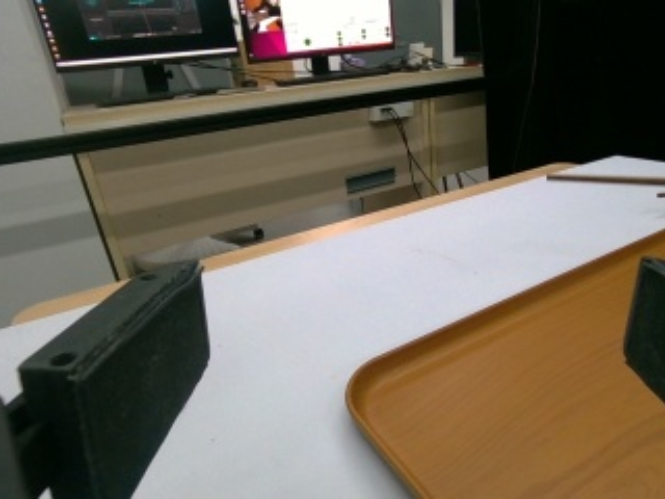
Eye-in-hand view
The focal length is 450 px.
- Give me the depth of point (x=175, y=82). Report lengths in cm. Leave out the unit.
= 197
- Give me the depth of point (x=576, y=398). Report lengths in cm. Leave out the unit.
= 22
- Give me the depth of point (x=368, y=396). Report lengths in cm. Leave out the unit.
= 24
